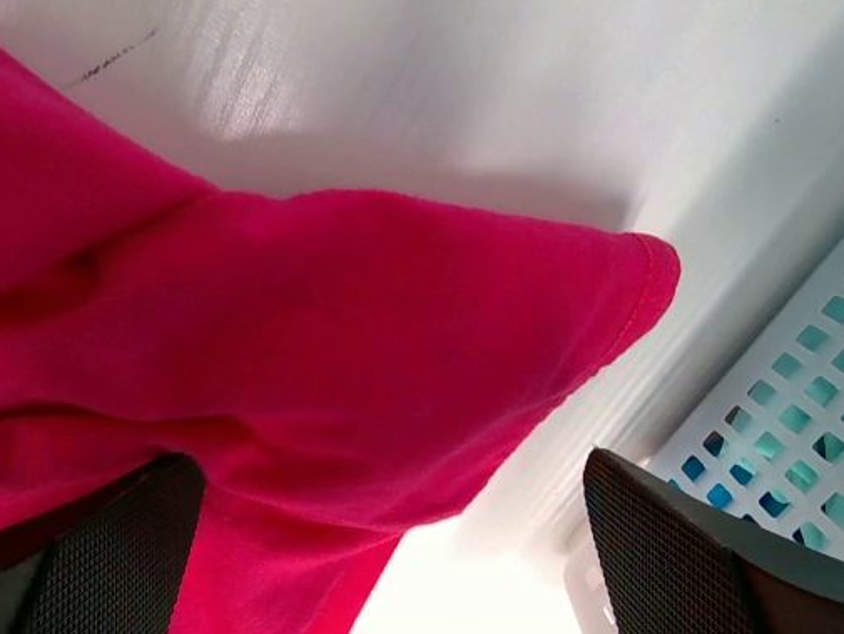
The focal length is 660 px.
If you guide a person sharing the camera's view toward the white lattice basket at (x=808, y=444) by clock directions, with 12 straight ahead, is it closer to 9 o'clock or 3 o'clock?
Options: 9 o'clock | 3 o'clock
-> 3 o'clock
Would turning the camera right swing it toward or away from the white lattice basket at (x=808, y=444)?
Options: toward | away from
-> toward
